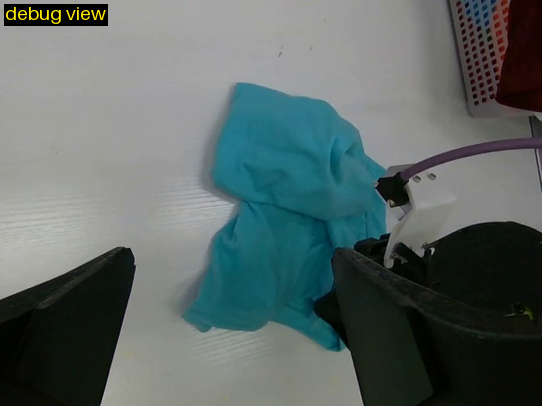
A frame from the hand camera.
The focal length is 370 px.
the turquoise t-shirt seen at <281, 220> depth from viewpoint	39.4 cm
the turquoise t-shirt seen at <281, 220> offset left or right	4.4 cm right
